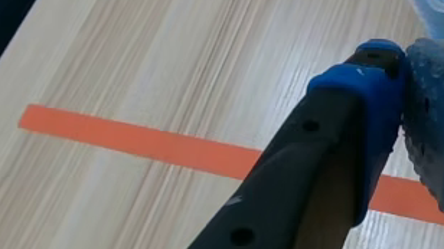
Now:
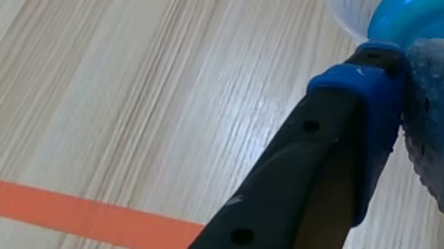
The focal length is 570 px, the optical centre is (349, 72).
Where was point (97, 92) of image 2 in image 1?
[178, 44]
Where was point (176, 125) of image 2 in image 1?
[246, 71]
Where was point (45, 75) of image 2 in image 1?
[133, 30]
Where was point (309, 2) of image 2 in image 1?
out of view
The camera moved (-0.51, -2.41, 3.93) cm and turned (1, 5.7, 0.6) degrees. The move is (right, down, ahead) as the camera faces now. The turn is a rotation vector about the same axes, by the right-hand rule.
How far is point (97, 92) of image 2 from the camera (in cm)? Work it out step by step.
In image 1: (178, 44)
Lens distortion: small
With the camera's turn undone = (178, 44) rotated by (-1, -5.7, -0.6) degrees = (114, 55)
Disparity in y = 55 - 92 = -37 px
Pixels from centre = 55 - 72 = -17 px
Depth = (focal length * move down - pixels from centre * move ahead) / disparity = (570 * (-2.41) - (-17) * 3.93) / (-37) = (-1373.7 - (-66.81)) / (-37) = -1306.89 / (-37) = 35.3 cm
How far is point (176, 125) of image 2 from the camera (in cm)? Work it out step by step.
In image 1: (246, 71)
Lens distortion: small
With the camera's turn undone = (246, 71) rotated by (-1, -5.7, -0.6) degrees = (186, 82)
Disparity in y = 82 - 125 = -43 px
Pixels from centre = 82 - 72 = 10 px
Depth = (focal length * move down - pixels from centre * move ahead) / disparity = (570 * (-2.41) - 10 * 3.93) / (-43) = (-1373.7 - 39.3) / (-43) = -1413 / (-43) = 32.9 cm
